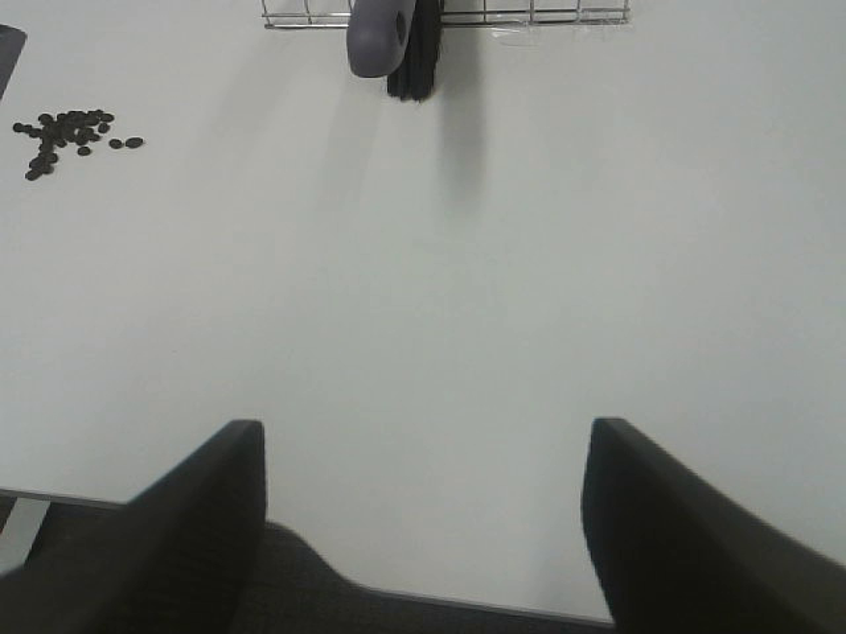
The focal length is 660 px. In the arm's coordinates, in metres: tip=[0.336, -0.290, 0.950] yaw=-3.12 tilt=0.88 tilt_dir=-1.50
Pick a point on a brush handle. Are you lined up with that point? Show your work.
Brush handle: at (380, 23)
Going straight down, the gripper lands at: (441, 592)
Gap right in the image ≈ -0.025 m
Gap up in the image ≈ 0.253 m
Image right, in the arm's axes = (cos(yaw), sin(yaw)) = (cos(-3.12), sin(-3.12)) = (-1.000, -0.022)
Image up, in the arm's axes = (-sin(yaw), cos(yaw)) = (0.022, -1.000)
Move = gap right × image right + gap up × image up = -0.025 × (-1.000, -0.022) + 0.253 × (0.022, -1.000) = (0.031, -0.252) m
Goal = tip + move = (0.336, -0.290) + (0.031, -0.252) = (0.367, -0.542) m
Distance to move = √(0.031² + (-0.252)²) = 0.254 m
Lined up (within 0.02 m)? 0.254 ≥ 0.02, so no
